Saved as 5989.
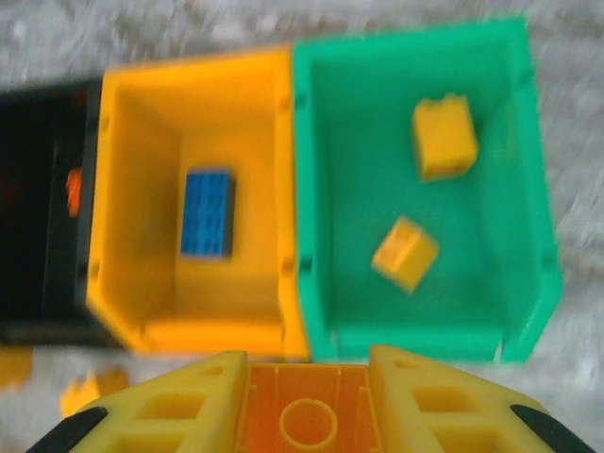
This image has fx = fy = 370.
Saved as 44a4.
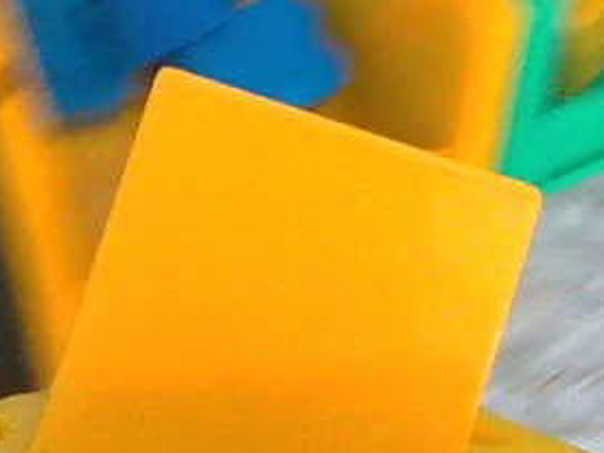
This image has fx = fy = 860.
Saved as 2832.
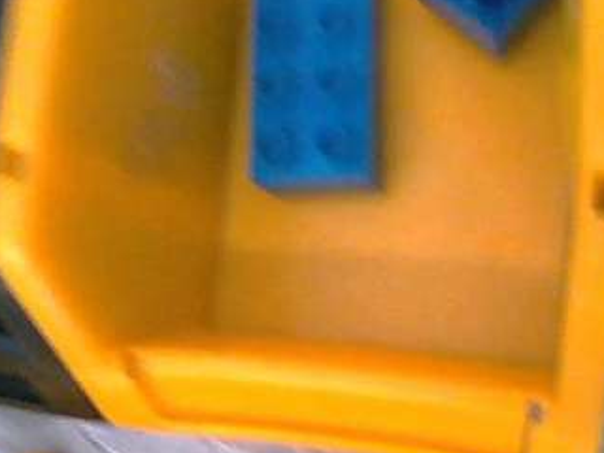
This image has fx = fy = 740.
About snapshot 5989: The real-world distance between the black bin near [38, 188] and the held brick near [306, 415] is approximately 32.1cm.
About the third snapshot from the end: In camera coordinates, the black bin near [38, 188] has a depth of 30.3cm.
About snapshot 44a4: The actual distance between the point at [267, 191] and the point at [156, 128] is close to 1.0cm.
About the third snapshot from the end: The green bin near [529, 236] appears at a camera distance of 17.2cm.
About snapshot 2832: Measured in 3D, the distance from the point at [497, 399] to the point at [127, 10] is 11.8cm.
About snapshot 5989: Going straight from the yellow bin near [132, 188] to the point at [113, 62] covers 16.1cm.
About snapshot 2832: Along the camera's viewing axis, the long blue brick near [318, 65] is 19.5cm out.
